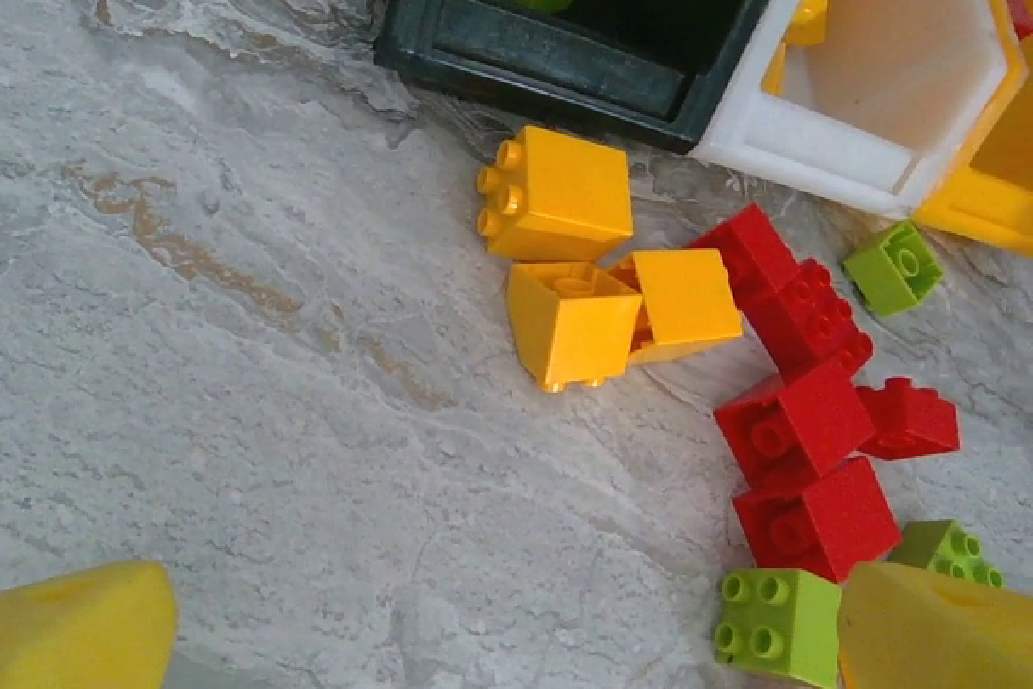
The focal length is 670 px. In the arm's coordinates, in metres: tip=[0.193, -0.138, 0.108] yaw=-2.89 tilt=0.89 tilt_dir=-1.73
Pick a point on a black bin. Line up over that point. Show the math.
Black bin: at (523, 60)
Going straight down, the gripper lands at: (343, 594)
Error right in the image ~ 0.036 m
Error up in the image ~ 0.159 m
Image right, in the arm's axes = (cos(yaw), sin(yaw)) = (cos(-2.89), sin(-2.89)) = (-0.969, -0.249)
Image up, in the arm's axes = (-sin(yaw), cos(yaw)) = (0.249, -0.969)
Move = error right * image right + error up * image up = 0.036 * (-0.969, -0.249) + 0.159 * (0.249, -0.969) = (0.005, -0.163) m
Target = tip + move = (0.193, -0.138) + (0.005, -0.163) = (0.198, -0.301) m
Distance to move = sqrt(0.005**2 + (-0.163)**2) = 0.163 m
Already lined up (within 0.02 m)? 0.163 >= 0.02, so no
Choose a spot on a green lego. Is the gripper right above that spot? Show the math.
Green lego: at (778, 621)
Going straight down, the gripper lands at: (343, 594)
Error right in the image ~ 0.129 m
Error up in the image ~ -0.009 m
Image right, in the arm's axes = (cos(yaw), sin(yaw)) = (cos(-2.89), sin(-2.89)) = (-0.969, -0.249)
Image up, in the arm's axes = (-sin(yaw), cos(yaw)) = (0.249, -0.969)
Move = error right * image right + error up * image up = 0.129 * (-0.969, -0.249) + (-0.009) * (0.249, -0.969) = (-0.127, -0.023) m
Target = tip + move = (0.193, -0.138) + (-0.127, -0.023) = (0.066, -0.161) m
Distance to move = sqrt((-0.127)**2 + (-0.023)**2) = 0.129 m
Lined up (within 0.02 m)? 0.129 >= 0.02, so no
